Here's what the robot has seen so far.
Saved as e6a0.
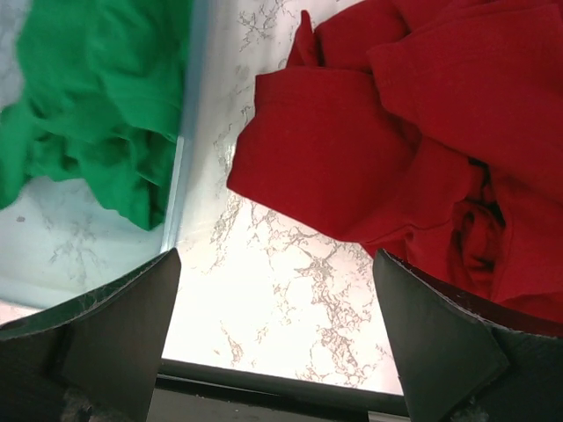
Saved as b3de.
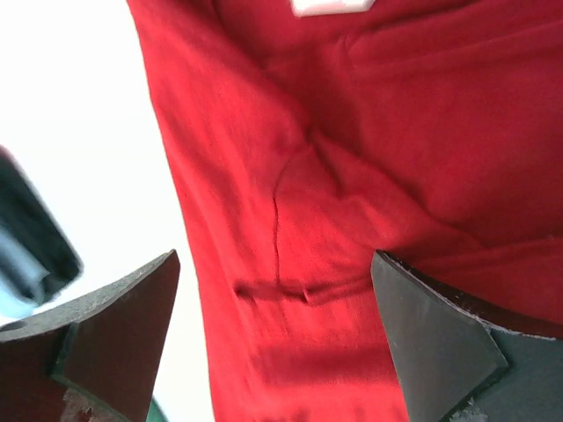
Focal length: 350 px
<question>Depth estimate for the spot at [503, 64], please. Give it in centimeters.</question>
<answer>10.7 cm.</answer>
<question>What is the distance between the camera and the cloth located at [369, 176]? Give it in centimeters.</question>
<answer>13.7 cm.</answer>
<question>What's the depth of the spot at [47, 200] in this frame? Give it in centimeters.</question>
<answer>46.7 cm.</answer>
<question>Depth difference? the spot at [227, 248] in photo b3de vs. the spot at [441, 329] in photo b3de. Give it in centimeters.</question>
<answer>9.5 cm.</answer>
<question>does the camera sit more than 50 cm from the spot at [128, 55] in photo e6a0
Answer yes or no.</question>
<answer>No.</answer>
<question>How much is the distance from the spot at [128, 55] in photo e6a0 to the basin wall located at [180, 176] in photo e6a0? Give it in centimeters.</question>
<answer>11.9 cm.</answer>
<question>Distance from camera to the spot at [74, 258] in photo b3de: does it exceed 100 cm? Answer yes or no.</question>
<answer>No.</answer>
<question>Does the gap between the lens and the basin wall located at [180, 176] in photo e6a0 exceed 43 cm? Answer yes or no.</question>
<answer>No.</answer>
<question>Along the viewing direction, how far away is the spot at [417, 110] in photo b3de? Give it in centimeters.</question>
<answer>12.4 cm.</answer>
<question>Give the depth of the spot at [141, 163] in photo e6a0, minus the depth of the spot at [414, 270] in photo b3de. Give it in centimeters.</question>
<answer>14.3 cm.</answer>
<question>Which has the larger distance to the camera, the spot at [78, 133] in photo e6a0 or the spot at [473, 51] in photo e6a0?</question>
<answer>The spot at [78, 133] in photo e6a0.</answer>
